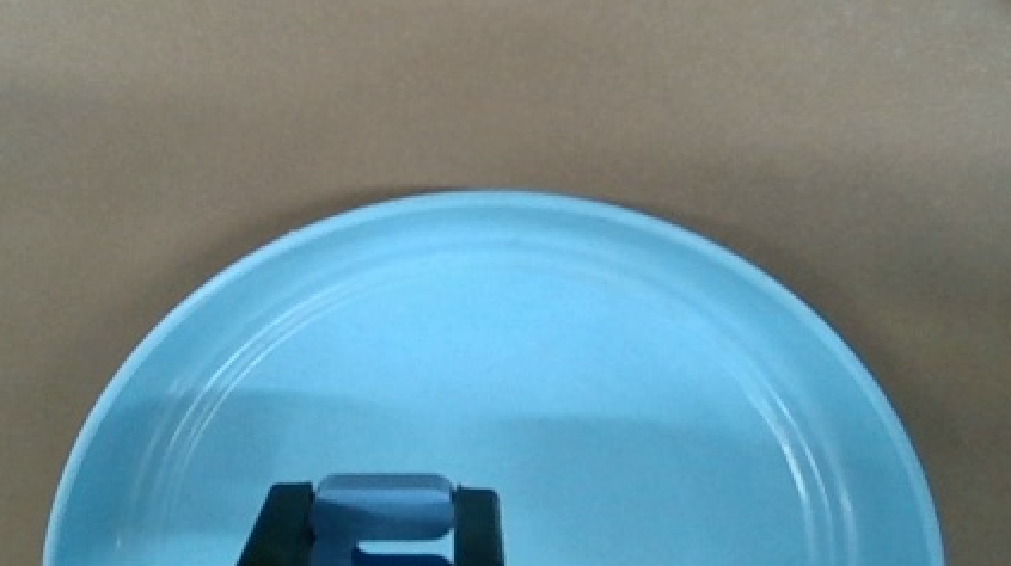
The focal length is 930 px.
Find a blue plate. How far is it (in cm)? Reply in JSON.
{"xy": [696, 457], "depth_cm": 21.5}
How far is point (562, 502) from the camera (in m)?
0.22
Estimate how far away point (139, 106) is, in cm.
21.2
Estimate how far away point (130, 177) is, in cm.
21.5
